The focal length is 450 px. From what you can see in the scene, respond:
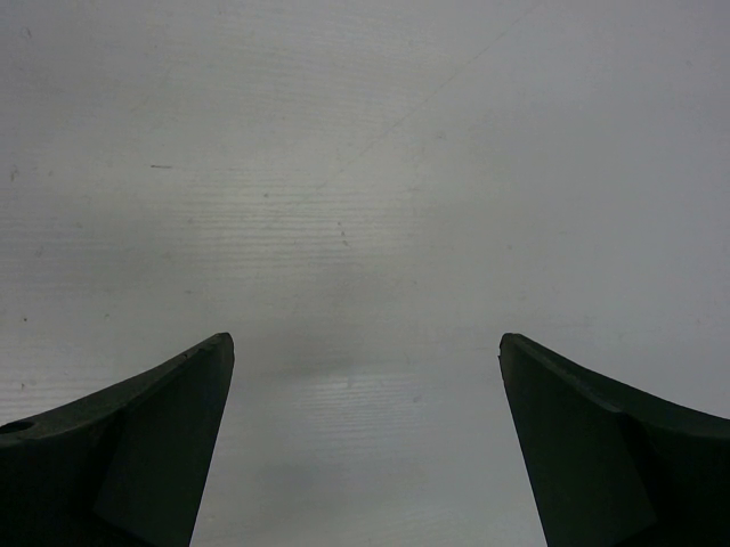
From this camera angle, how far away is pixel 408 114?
24.7 centimetres

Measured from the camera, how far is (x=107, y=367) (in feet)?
0.683

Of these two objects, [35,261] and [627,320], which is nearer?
[35,261]

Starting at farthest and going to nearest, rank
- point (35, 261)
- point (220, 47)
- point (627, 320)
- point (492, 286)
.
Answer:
point (627, 320), point (492, 286), point (220, 47), point (35, 261)

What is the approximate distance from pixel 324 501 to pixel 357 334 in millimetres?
89

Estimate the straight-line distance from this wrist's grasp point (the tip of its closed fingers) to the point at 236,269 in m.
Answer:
0.103

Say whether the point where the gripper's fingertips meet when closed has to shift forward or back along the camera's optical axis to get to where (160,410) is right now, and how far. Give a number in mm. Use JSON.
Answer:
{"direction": "back", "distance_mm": 53}

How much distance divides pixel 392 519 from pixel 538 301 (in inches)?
5.85

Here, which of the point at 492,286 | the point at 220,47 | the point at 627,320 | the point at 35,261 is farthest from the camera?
the point at 627,320

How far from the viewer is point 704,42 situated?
0.297 m

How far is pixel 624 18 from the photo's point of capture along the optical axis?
0.926 feet

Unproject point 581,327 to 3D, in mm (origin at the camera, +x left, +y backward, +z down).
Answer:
(-127, -274, 29)

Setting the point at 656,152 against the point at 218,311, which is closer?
the point at 218,311

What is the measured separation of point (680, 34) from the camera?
0.292 m

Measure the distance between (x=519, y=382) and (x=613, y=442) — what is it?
5.0 centimetres

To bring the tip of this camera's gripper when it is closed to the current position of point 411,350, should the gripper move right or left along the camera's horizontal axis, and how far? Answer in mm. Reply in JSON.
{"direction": "right", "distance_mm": 22}

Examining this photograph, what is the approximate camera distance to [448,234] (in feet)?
0.828

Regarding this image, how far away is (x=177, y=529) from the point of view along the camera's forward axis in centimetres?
10.4

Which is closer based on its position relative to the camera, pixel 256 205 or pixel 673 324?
pixel 256 205

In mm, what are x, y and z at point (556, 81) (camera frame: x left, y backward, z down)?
(-110, -270, -121)

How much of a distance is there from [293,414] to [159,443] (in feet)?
0.453

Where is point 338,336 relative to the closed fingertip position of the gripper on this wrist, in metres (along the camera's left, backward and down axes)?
(0.018, -0.087, 0.012)

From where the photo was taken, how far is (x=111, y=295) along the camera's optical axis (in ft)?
0.686

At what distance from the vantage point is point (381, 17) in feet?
0.797

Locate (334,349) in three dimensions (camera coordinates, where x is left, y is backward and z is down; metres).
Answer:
(0.021, -0.235, 0.036)

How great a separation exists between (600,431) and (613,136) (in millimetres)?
252
